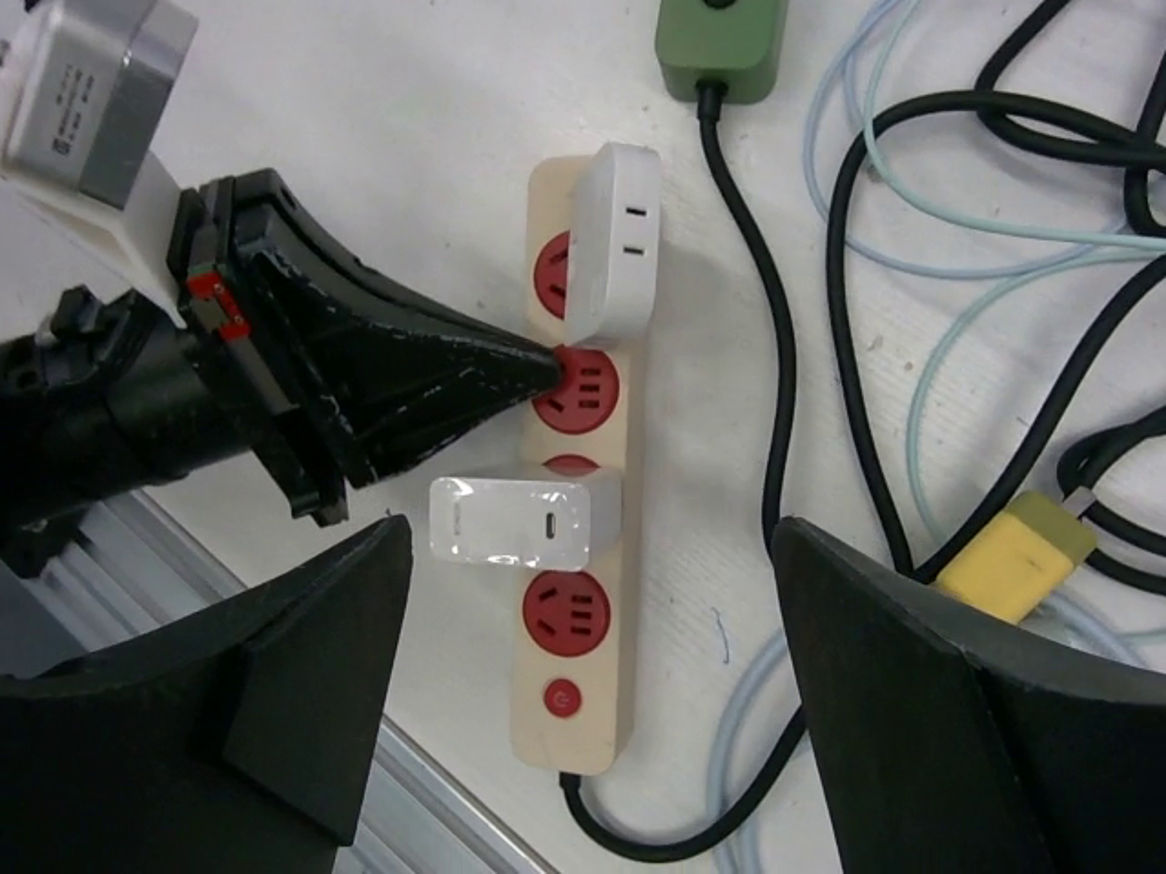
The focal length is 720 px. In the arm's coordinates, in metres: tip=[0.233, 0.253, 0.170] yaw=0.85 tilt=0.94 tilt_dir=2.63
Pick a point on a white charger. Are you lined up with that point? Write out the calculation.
White charger: pixel (613, 259)
Spot straight below the gripper: (696, 503)
Offset right in the picture: about -0.013 m
Offset up in the picture: about 0.079 m
Picture right, in the arm's axes = (cos(yaw), sin(yaw)) = (cos(0.85), sin(0.85)) = (0.660, 0.751)
Picture up, in the arm's axes = (-sin(yaw), cos(yaw)) = (-0.751, 0.660)
Move = offset right * picture right + offset up * picture up = -0.013 * (0.660, 0.751) + 0.079 * (-0.751, 0.660) = (-0.068, 0.042) m
New position = tip + move = (0.233, 0.253) + (-0.068, 0.042) = (0.165, 0.295) m
Distance to move = sqrt((-0.068)^2 + 0.042^2) = 0.080 m
Lined up (within 0.02 m)? 0.080 >= 0.02, so no
